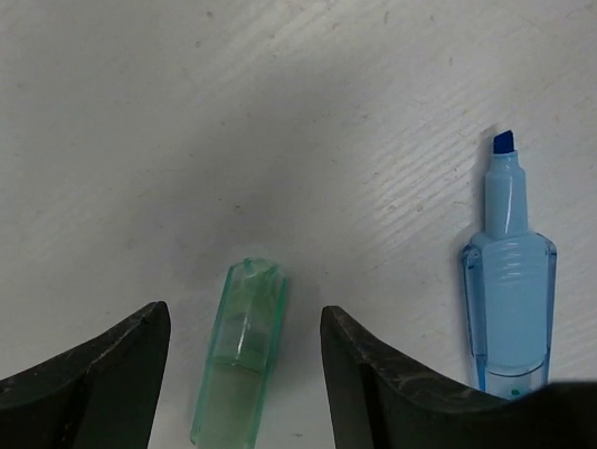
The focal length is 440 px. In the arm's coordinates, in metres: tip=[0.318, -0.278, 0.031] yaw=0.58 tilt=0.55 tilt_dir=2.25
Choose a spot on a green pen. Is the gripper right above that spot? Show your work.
Green pen: pixel (248, 321)
Spot straight below the gripper: (244, 309)
Gap right in the picture ≈ 0.002 m
Gap up in the picture ≈ -0.005 m
Picture right, in the arm's axes = (cos(yaw), sin(yaw)) = (cos(0.58), sin(0.58)) = (0.836, 0.548)
Picture up, in the arm's axes = (-sin(yaw), cos(yaw)) = (-0.548, 0.836)
Move = gap right * picture right + gap up * picture up = 0.002 * (0.836, 0.548) + (-0.005) * (-0.548, 0.836) = (0.004, -0.003) m
Target = tip + move = (0.318, -0.278) + (0.004, -0.003) = (0.322, -0.281) m
Distance to move = sqrt(0.004^2 + (-0.003)^2) = 0.005 m
Lined up (within 0.02 m)? 0.005 < 0.02, so yes
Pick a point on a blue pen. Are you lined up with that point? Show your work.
Blue pen: pixel (507, 260)
Spot straight below the gripper: (244, 309)
Gap right in the picture ≈ 0.084 m
Gap up in the picture ≈ 0.022 m
Picture right, in the arm's axes = (cos(yaw), sin(yaw)) = (cos(0.58), sin(0.58)) = (0.836, 0.548)
Picture up, in the arm's axes = (-sin(yaw), cos(yaw)) = (-0.548, 0.836)
Move = gap right * picture right + gap up * picture up = 0.084 * (0.836, 0.548) + 0.022 * (-0.548, 0.836) = (0.058, 0.064) m
Target = tip + move = (0.318, -0.278) + (0.058, 0.064) = (0.376, -0.214) m
Distance to move = sqrt(0.058^2 + 0.064^2) = 0.086 m
Lined up (within 0.02 m)? 0.086 >= 0.02, so no
